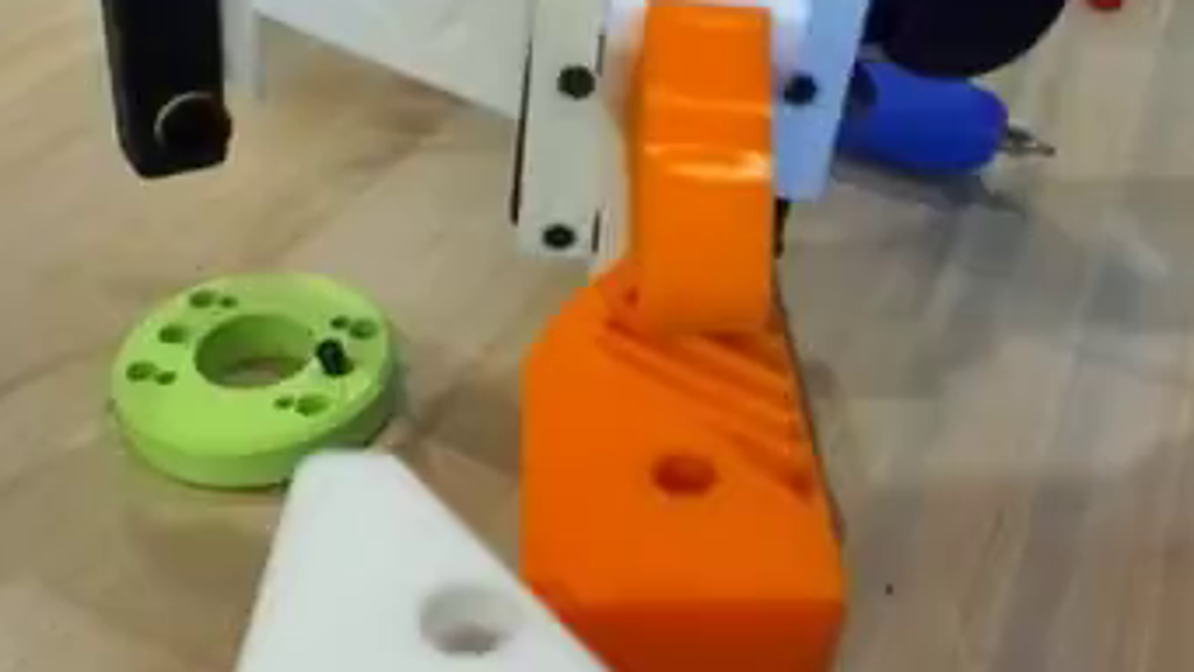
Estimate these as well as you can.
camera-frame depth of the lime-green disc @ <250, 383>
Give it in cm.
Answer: about 42.2 centimetres
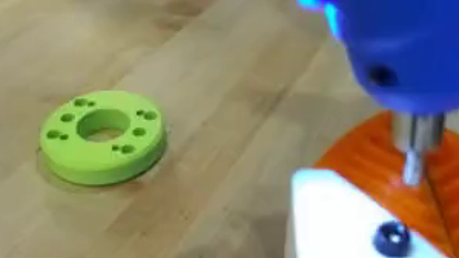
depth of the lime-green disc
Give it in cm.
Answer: about 42.6 centimetres
